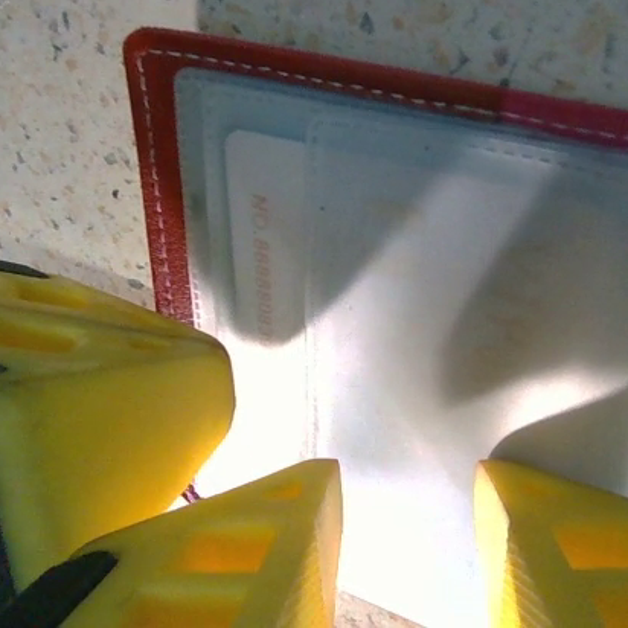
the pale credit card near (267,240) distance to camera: 10 centimeters
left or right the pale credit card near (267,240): left
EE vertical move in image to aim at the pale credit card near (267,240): up
